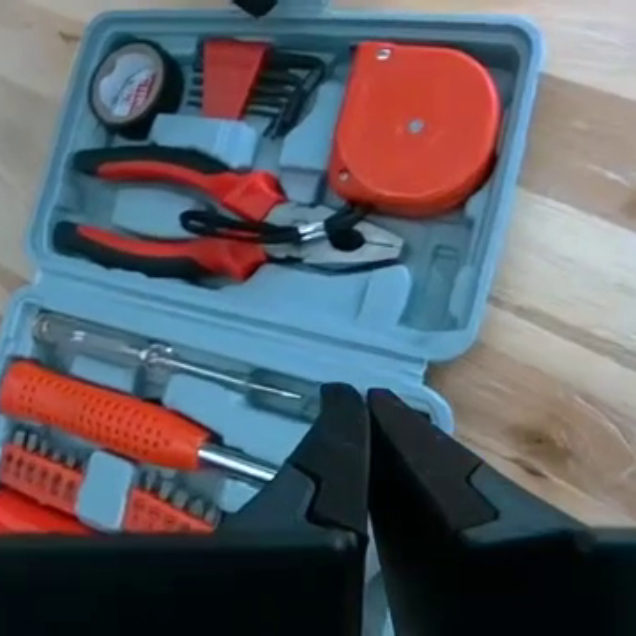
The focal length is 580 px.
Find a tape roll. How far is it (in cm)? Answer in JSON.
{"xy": [136, 78], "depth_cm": 25.7}
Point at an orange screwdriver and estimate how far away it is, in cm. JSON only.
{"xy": [122, 423], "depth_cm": 22.9}
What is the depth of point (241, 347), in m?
0.218
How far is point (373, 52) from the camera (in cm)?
21.1
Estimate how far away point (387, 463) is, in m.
0.083
